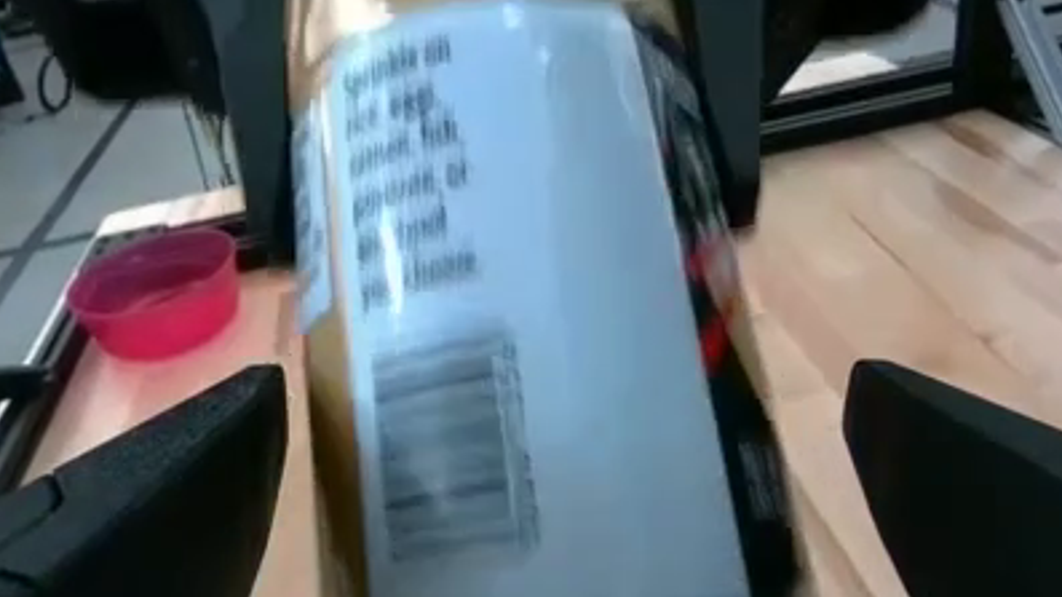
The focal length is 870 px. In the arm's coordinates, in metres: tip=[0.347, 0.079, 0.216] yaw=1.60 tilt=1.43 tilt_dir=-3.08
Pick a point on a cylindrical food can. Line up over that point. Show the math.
Cylindrical food can: at (563, 571)
Going straight down, the gripper lands at: (569, 397)
Error right in the picture ≈ -0.002 m
Error up in the picture ≈ -0.031 m
Picture right, in the arm's axes = (cos(yaw), sin(yaw)) = (cos(1.60), sin(1.60)) = (-0.029, 1.000)
Picture up, in the arm's axes = (-sin(yaw), cos(yaw)) = (-1.000, -0.029)
Move = error right * picture right + error up * picture up = -0.002 * (-0.029, 1.000) + (-0.031) * (-1.000, -0.029) = (0.031, -0.001) m
Goal = tip + move = (0.347, 0.079) + (0.031, -0.001) = (0.378, 0.078) m
Length of the move = sqrt(0.031^2 + (-0.001)^2) = 0.031 m
Lined up to begin with (within 0.02 m)? 0.031 >= 0.02, so no
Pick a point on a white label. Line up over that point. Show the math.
White label: at (549, 520)
Going straight down, the gripper lands at: (569, 397)
Error right in the picture ≈ -0.003 m
Error up in the picture ≈ -0.028 m
Picture right, in the arm's axes = (cos(yaw), sin(yaw)) = (cos(1.60), sin(1.60)) = (-0.029, 1.000)
Picture up, in the arm's axes = (-sin(yaw), cos(yaw)) = (-1.000, -0.029)
Move = error right * picture right + error up * picture up = -0.003 * (-0.029, 1.000) + (-0.028) * (-1.000, -0.029) = (0.028, -0.002) m
Goal = tip + move = (0.347, 0.079) + (0.028, -0.002) = (0.375, 0.077) m
Length of the move = sqrt(0.028^2 + (-0.002)^2) = 0.028 m
Lined up to begin with (within 0.02 m)? 0.028 >= 0.02, so no
